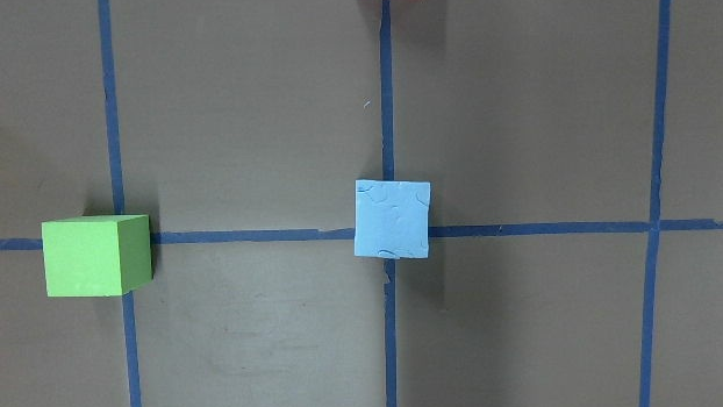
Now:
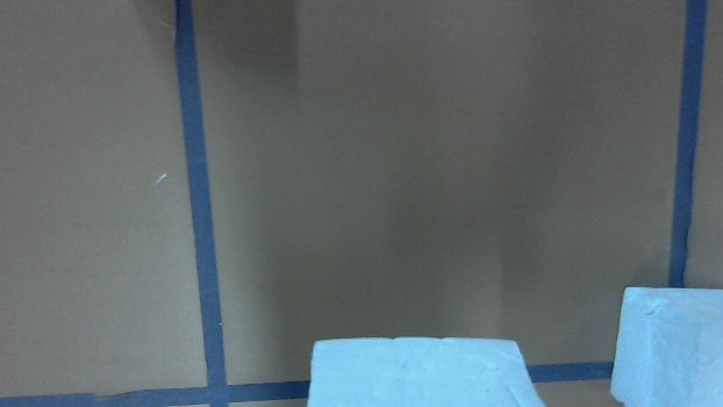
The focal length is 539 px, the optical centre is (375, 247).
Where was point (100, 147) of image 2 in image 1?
[335, 85]
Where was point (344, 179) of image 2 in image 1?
[468, 106]
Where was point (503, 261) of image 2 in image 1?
[556, 154]
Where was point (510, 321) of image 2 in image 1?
[559, 190]
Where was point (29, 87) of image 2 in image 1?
[299, 52]
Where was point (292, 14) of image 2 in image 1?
[444, 15]
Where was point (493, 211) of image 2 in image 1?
[550, 125]
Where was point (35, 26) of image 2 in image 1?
[306, 19]
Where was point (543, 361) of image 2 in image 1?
[578, 215]
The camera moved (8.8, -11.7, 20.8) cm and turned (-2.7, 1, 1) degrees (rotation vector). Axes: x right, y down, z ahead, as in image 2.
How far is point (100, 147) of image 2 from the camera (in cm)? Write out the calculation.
In image 1: (335, 85)
Lens distortion: small
Without the rotation = (335, 85) rotated by (2.7, -1, -1) degrees = (322, 57)
Disparity in x = 322 − 100 = 222 px
Pixels from centre = 322 − 375 = -53 px
Depth = (focal length × move right − pixels from centre × move ahead) ÷ disparity = (539 × 8.8 − (-53) × 20.8) ÷ 222 = (4743.2 − (-1102.4)) ÷ 222 = 5845.6 ÷ 222 = 26.3 cm
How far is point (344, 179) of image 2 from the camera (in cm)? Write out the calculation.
In image 1: (468, 106)
Lens distortion: small
Without the rotation = (468, 106) rotated by (2.7, -1, -1) degrees = (457, 77)
Disparity in x = 457 − 344 = 113 px
Pixels from centre = 457 − 375 = 82 px
Depth = (focal length × move right − pixels from centre × move ahead) ÷ disparity = (539 × 8.8 − 82 × 20.8) ÷ 113 = (4743.2 − 1705.6) ÷ 113 = 3037.6 ÷ 113 = 26.9 cm
